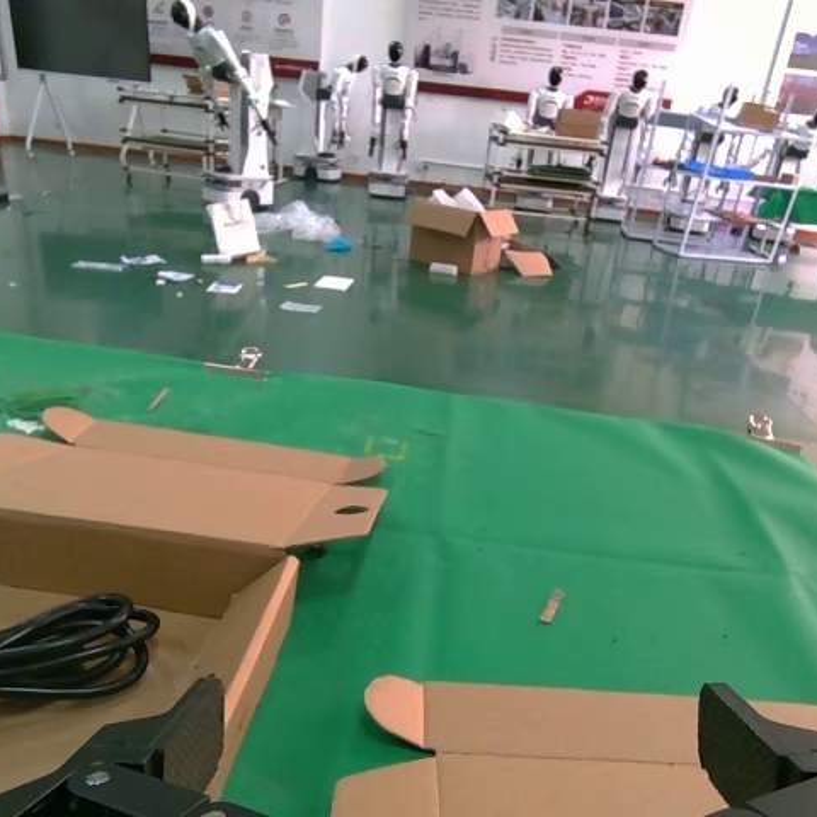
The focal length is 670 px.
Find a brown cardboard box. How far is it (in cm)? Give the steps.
Position in the image: (458, 237)
Endpoints: (413, 232), (502, 244)
Size in pixels = √((502 − 413)² + (244 − 232)²) = 90 px
Physical size ≈ 57.0 cm
Depth = focal length × physical size ÷ size in pixels = 670 × 57.0 ÷ 90 = 424.3 cm
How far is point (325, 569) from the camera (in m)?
0.46
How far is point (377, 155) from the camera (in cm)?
588.3
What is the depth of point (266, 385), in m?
0.72
